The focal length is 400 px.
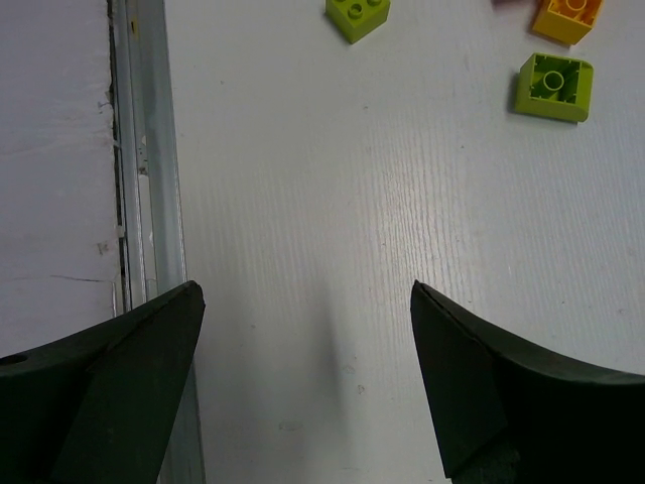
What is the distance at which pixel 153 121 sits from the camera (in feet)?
0.955

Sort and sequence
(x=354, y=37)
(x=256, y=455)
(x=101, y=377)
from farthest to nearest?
(x=354, y=37)
(x=256, y=455)
(x=101, y=377)

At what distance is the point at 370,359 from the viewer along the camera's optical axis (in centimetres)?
25.7

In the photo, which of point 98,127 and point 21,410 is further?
point 98,127

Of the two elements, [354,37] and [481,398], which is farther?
[354,37]

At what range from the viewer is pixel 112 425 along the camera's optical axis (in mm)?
87

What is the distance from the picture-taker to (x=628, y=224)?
0.264 meters

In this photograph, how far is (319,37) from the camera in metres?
0.280

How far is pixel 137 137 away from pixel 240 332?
6.47 inches

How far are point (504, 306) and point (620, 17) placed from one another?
22.3cm

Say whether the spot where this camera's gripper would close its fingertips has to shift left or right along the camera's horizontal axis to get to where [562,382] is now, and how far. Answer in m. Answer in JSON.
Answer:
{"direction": "right", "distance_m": 0.043}

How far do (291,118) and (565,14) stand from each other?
7.79 inches

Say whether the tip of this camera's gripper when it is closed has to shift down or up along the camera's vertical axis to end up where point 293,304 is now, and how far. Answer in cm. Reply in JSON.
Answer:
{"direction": "down", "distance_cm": 2.0}

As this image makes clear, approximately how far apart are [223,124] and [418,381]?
21.8 centimetres

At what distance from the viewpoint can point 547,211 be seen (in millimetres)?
266

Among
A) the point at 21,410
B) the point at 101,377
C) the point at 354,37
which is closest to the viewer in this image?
the point at 21,410

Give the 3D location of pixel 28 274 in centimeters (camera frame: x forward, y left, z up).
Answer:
(26.1, 19.7, -1.8)

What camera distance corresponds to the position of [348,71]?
0.909 feet

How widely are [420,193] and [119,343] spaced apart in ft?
0.719

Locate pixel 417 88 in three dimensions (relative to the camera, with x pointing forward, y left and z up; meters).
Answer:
(0.275, -0.066, 0.112)

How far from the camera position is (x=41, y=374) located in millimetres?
65

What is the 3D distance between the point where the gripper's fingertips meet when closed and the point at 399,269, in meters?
0.127

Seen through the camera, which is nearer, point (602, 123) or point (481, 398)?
point (481, 398)

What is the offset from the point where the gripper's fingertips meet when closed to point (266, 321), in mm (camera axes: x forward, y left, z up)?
(111, 31, -32)

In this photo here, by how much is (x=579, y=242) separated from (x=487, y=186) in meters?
0.073

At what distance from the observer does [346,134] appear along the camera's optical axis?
0.273m

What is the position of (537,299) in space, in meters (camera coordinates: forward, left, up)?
(0.260, -0.143, -0.034)
